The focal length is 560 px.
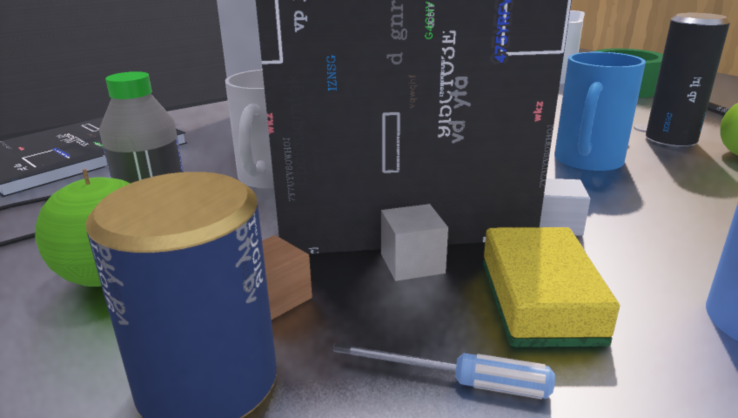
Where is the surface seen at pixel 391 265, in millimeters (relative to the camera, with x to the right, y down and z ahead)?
(16, 39, 392)

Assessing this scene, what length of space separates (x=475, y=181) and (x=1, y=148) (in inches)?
20.04

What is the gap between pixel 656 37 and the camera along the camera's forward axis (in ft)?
3.185

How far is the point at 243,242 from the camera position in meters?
0.243

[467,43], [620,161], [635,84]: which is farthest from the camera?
[620,161]

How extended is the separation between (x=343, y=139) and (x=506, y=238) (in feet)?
0.422

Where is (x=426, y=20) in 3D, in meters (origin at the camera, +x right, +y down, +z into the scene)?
(0.036, -0.119, 0.351)

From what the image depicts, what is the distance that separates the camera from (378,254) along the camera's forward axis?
417 mm

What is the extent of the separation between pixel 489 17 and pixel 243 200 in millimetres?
206

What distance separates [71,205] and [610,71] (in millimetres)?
455

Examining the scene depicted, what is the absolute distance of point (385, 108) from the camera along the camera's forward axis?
0.374 metres

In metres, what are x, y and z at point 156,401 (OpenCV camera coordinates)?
(-0.099, 0.090, 0.260)

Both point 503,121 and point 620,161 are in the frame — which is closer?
point 503,121

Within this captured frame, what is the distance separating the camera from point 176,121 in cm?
71.4

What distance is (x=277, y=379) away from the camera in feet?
0.996

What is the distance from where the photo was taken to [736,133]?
0.555m

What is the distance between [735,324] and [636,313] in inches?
2.06

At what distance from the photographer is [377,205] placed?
40.6 centimetres

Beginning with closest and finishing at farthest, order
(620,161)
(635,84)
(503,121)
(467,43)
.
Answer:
(467,43)
(503,121)
(635,84)
(620,161)

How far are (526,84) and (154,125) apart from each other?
270 millimetres

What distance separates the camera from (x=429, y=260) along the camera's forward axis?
1.265 feet

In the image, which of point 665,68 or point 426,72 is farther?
point 665,68

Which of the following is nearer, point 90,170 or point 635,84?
point 635,84
